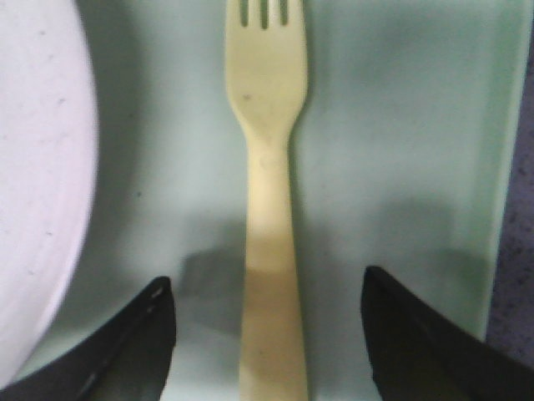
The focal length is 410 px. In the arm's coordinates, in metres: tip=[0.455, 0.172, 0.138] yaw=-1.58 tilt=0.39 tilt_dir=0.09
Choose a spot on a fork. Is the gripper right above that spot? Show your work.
Fork: at (267, 185)
Where the gripper would land: (276, 296)
Offset right in the picture: about -0.001 m
Offset up in the picture: about 0.034 m
Picture right, in the arm's axes = (cos(yaw), sin(yaw)) = (cos(-1.58), sin(-1.58)) = (-0.009, -1.000)
Picture up, in the arm's axes = (-sin(yaw), cos(yaw)) = (1.000, -0.009)
Move = offset right * picture right + offset up * picture up = -0.001 * (-0.009, -1.000) + 0.034 * (1.000, -0.009) = (0.034, 0.001) m
Target = tip + move = (0.455, 0.172) + (0.034, 0.001) = (0.489, 0.173) m
Distance to move = sqrt(0.034^2 + 0.001^2) = 0.034 m
Lined up (within 0.02 m)? 0.034 >= 0.02, so no
